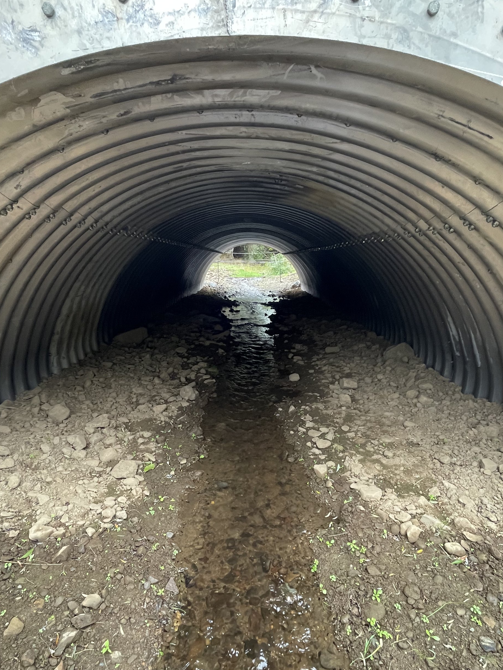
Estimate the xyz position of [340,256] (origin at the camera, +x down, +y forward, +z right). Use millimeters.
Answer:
(-1670, 9726, 1899)

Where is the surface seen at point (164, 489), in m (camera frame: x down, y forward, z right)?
(1.48, 4.16, -0.83)

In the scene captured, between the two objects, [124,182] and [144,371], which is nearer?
[124,182]

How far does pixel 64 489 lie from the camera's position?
3.96 m

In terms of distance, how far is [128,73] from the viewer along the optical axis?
10.3 ft

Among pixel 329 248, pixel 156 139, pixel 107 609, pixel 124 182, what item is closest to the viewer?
pixel 107 609

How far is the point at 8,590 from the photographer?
2895 millimetres

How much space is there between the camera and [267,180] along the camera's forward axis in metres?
6.34

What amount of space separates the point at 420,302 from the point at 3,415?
5793 millimetres

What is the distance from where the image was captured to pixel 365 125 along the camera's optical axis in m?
3.80

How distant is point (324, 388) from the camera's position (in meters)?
6.66

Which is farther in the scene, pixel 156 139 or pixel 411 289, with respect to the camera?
pixel 411 289

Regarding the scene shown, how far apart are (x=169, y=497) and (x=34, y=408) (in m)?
2.30

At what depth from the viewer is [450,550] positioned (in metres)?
3.31

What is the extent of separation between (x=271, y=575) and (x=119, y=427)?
2.73 m

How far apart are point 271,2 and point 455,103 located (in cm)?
147

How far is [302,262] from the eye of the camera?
15.2 meters

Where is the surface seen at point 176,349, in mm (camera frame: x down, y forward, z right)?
(287, 8523, -1448)

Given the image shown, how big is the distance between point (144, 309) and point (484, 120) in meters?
8.44

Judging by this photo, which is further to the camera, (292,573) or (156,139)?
(156,139)

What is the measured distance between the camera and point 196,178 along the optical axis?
20.2 ft

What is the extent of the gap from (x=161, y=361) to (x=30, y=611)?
16.7ft

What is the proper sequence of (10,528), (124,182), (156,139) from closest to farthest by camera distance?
(10,528) < (156,139) < (124,182)
